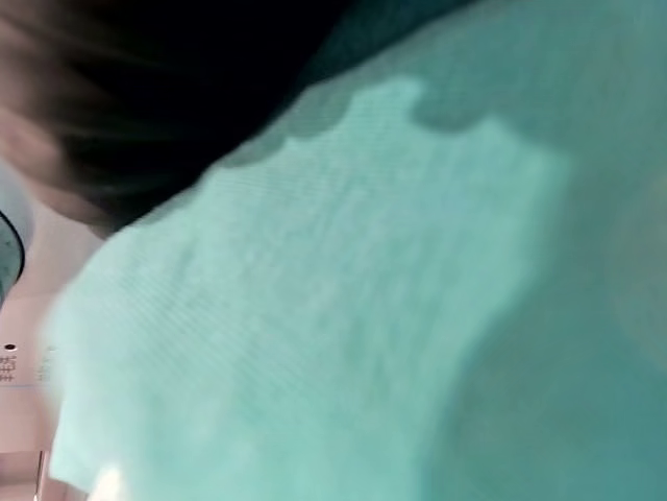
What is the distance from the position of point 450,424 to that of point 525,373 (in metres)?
0.023

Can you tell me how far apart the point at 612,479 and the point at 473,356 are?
38 mm

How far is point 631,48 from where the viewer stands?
4.1cm

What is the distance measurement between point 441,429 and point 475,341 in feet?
0.082

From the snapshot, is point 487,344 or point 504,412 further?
point 487,344

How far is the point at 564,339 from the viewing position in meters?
0.062

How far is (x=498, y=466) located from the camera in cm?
6.7

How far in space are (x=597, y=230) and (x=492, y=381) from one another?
0.037 metres

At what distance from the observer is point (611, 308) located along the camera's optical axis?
0.199 ft

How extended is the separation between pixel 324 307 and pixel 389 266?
17mm

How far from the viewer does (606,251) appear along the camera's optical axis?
0.211ft

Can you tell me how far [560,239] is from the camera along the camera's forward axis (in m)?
0.067

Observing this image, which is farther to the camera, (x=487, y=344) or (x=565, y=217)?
(x=487, y=344)

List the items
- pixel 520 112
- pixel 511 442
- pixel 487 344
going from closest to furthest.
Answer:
pixel 520 112 < pixel 511 442 < pixel 487 344

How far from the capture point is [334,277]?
7.3 cm

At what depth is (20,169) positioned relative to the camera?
56 mm

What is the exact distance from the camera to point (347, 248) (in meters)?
0.073

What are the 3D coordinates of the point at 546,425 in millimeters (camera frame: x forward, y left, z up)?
(58, -40, -28)

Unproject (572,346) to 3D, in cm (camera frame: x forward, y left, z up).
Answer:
(6.1, -4.7, -1.5)

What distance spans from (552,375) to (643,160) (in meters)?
0.038

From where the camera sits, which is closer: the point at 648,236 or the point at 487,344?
the point at 648,236

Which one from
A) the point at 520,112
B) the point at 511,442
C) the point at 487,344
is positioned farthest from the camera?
the point at 487,344

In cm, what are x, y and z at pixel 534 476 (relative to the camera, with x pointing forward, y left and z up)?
(5.5, -3.7, -3.6)
